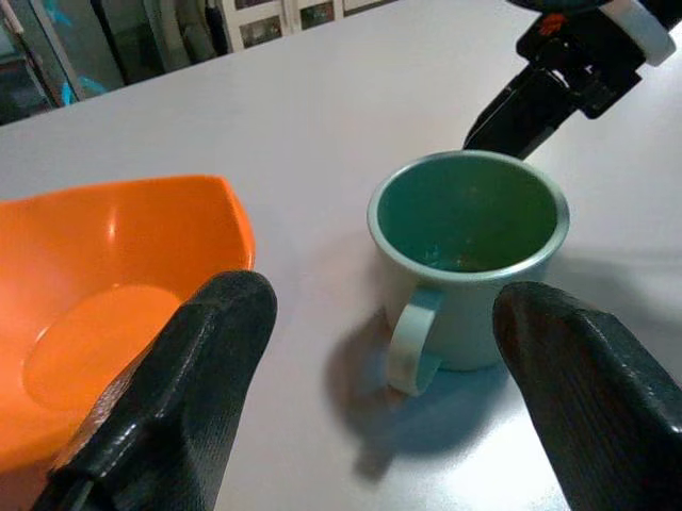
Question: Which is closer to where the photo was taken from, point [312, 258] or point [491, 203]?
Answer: point [491, 203]

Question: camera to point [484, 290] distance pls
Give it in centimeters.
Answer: around 17.1 centimeters

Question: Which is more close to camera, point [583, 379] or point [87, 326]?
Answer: point [583, 379]

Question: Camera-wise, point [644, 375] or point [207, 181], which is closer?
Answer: point [644, 375]

